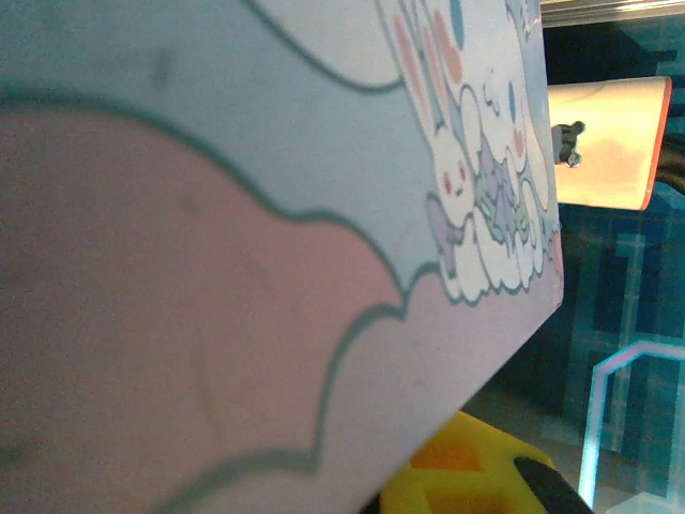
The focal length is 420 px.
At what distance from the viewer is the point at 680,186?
45.6 centimetres

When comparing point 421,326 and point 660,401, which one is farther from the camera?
point 660,401

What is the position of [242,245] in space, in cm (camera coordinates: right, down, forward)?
(-1.0, -0.1, 4.1)

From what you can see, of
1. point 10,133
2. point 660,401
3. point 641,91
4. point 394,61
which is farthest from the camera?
point 660,401

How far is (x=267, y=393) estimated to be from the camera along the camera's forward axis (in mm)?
42

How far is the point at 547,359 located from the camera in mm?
597

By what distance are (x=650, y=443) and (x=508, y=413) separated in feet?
0.56

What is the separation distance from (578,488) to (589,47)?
64.3 centimetres

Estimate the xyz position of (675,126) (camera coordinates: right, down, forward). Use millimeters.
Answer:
(466, -181, 576)

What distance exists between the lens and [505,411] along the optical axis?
1.999ft

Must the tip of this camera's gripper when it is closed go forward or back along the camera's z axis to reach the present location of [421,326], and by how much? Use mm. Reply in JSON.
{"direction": "back", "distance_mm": 32}

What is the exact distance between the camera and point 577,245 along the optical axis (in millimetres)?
602

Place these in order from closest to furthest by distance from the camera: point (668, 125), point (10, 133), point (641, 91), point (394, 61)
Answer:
point (10, 133)
point (394, 61)
point (641, 91)
point (668, 125)

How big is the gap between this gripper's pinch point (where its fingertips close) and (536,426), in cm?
60.6

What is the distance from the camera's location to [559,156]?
431 mm

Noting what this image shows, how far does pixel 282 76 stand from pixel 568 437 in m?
0.67

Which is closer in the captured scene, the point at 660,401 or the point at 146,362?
the point at 146,362

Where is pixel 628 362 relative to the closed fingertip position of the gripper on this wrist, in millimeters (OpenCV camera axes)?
(386, 109, 464)

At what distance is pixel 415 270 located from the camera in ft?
0.20

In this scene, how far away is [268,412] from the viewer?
4.1 cm

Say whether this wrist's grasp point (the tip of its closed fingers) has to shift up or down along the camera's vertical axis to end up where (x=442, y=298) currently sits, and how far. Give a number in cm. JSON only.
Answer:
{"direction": "up", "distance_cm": 2.8}

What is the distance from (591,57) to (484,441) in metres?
0.75

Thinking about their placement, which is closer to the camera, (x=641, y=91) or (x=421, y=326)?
(x=421, y=326)

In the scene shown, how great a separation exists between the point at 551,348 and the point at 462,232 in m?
0.61

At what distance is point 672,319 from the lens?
54.5 cm

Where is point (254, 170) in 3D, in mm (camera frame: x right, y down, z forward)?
(-9, -9, 42)
